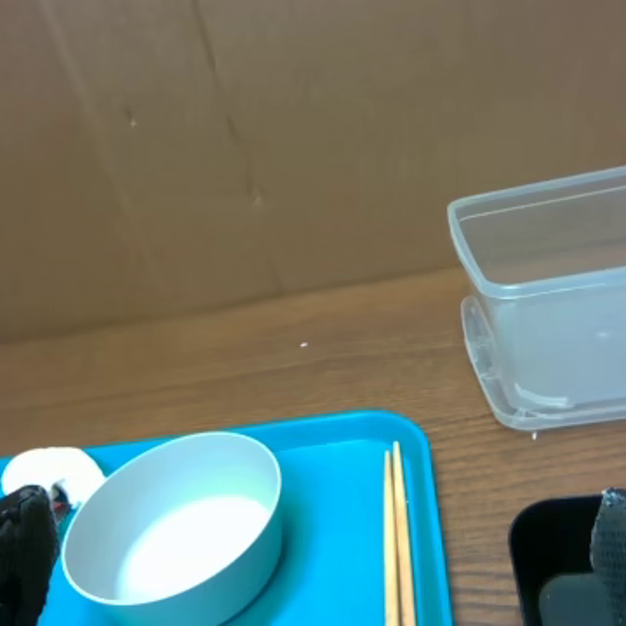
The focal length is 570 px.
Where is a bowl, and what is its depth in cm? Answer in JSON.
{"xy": [171, 550], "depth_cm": 33.7}
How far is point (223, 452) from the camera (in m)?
0.353
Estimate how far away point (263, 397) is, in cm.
48.1
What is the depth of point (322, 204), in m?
0.603
